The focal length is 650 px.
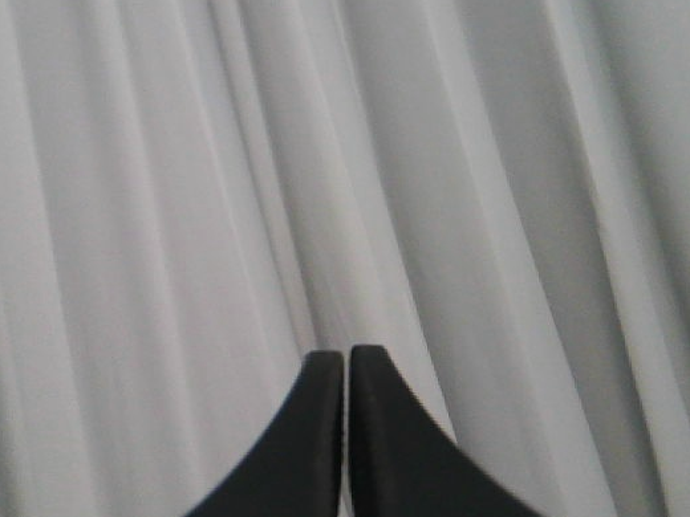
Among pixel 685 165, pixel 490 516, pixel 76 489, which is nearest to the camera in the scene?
pixel 490 516

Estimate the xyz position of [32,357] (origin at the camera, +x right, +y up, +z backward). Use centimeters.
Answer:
(-32.1, -10.1, -68.5)

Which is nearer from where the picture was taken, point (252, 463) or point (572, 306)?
point (252, 463)

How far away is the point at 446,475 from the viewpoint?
0.08 m

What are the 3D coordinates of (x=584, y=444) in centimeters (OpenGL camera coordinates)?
(26.4, -20.5, -72.6)

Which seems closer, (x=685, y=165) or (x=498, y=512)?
(x=498, y=512)

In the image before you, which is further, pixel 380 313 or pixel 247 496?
pixel 380 313

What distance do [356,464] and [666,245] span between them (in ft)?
2.56

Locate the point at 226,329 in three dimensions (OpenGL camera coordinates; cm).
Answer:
(-12.6, -7.5, -70.0)

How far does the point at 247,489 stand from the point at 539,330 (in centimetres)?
69.9

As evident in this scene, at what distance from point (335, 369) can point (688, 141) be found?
762mm

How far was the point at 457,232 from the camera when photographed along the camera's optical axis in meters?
0.75

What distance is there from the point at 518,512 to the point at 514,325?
0.69 meters

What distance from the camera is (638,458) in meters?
0.78

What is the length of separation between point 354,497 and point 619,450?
0.77m

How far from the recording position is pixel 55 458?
2.241 ft

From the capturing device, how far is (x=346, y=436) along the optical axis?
0.12m

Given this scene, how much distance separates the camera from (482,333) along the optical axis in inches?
29.42

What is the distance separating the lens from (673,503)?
763 millimetres

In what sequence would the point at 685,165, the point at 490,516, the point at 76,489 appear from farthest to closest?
the point at 685,165 → the point at 76,489 → the point at 490,516

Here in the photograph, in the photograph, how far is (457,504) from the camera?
72 mm

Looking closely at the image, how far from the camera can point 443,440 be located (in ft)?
0.28
